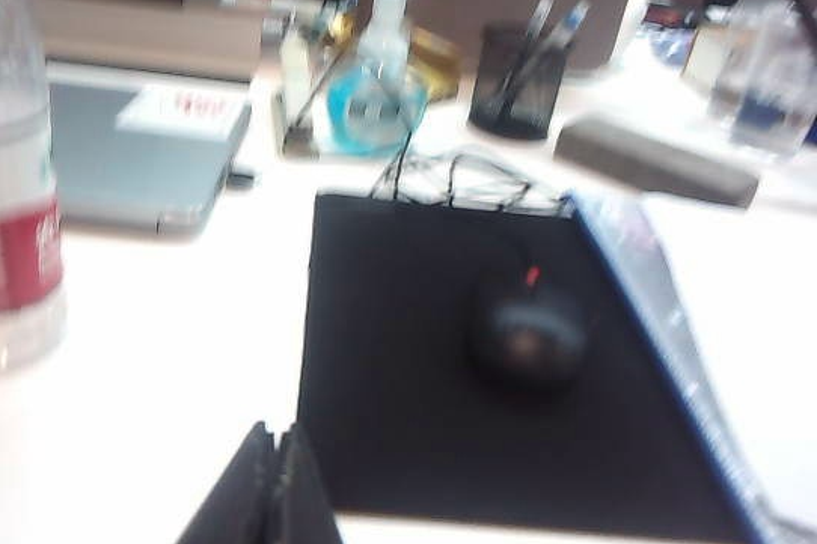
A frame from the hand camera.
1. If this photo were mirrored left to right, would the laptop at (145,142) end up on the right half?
yes
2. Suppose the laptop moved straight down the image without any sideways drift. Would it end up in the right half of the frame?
no
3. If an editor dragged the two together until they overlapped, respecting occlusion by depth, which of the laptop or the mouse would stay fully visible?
the mouse
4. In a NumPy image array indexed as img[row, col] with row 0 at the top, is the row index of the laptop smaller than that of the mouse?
yes
